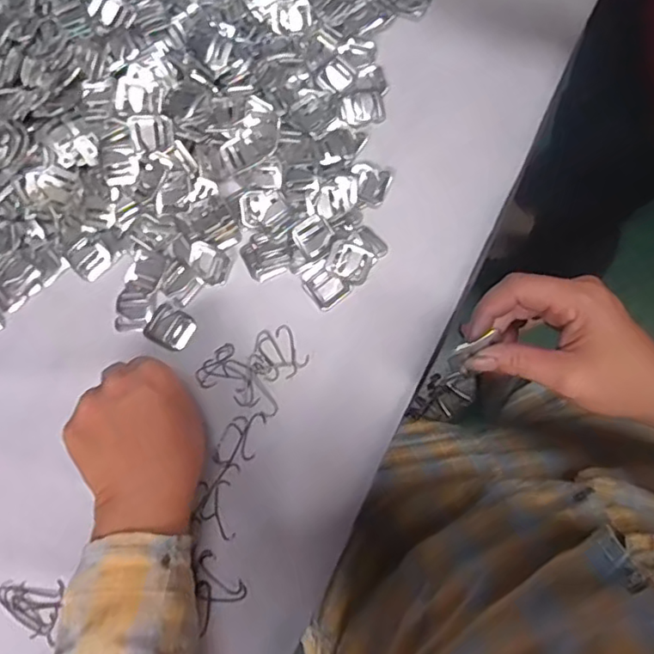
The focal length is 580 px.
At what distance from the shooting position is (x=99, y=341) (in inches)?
18.34

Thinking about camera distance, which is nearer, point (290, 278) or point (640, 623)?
point (640, 623)

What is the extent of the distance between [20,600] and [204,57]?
42.9cm

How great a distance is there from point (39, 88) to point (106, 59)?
58 millimetres

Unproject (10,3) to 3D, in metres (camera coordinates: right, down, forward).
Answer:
(-0.261, -0.268, 0.463)

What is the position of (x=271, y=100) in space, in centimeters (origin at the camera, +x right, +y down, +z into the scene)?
(-4.8, -19.6, 48.4)

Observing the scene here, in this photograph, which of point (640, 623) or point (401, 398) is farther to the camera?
point (401, 398)

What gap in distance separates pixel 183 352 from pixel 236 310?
0.169ft

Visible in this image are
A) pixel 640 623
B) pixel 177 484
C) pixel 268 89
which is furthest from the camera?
pixel 268 89

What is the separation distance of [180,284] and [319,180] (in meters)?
0.140

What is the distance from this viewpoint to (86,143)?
46.2cm

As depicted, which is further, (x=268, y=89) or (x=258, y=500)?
(x=268, y=89)

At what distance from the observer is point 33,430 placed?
18.11 inches

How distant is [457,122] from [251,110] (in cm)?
17.7

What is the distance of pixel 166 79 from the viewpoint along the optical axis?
18.17 inches

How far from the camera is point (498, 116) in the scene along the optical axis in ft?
1.572

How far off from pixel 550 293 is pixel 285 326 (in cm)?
21.4

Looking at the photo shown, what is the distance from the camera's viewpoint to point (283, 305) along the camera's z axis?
1.508 feet

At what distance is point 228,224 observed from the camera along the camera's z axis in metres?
0.461

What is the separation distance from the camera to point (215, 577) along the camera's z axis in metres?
0.425

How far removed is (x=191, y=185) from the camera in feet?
1.521

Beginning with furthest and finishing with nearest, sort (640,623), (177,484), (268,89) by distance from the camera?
(268,89)
(177,484)
(640,623)

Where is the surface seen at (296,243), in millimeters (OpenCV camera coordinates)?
(-24, -69, 461)
